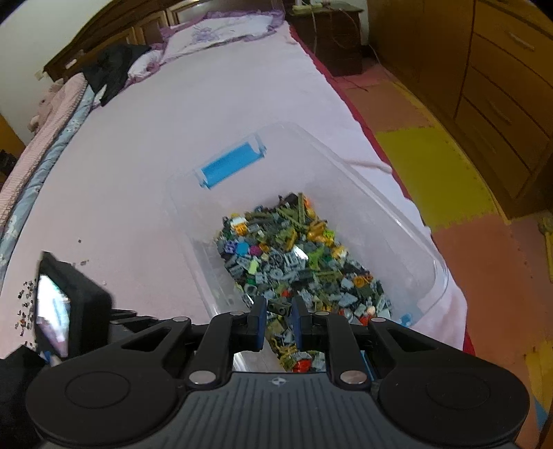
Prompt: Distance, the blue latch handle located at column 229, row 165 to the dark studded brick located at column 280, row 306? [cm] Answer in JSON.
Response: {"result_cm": 19.8}

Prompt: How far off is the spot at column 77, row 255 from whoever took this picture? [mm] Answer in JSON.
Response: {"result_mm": 460}

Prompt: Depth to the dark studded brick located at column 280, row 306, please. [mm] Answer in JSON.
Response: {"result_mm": 286}

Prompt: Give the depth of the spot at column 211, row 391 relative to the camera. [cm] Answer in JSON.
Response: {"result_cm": 5.1}

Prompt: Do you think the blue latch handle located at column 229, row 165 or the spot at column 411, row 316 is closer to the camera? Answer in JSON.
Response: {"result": "spot at column 411, row 316"}

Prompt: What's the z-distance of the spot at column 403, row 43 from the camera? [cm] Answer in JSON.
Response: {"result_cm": 108.9}

